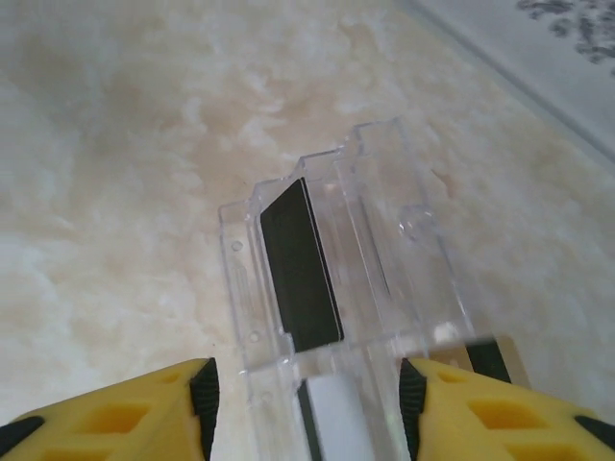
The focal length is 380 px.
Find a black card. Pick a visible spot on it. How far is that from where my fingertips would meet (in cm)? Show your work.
Where the fingertips would meet: at (310, 377), depth ~ 9.3 cm
Black card: at (300, 264), depth ~ 20.1 cm
Forward = object depth - fingertip depth = 20.1 - 9.3 = 10.8 cm
Right of the fingertips ~ -0.5 cm
Down from the fingertips ~ -1.9 cm
Total distance = sqrt(forward**2 + right**2 + down**2) = sqrt(10.8**2 + (-0.5)**2 + (-1.9)**2) = 11.0 cm
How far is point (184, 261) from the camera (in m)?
0.250
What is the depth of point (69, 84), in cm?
28.7
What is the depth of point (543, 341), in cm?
25.6
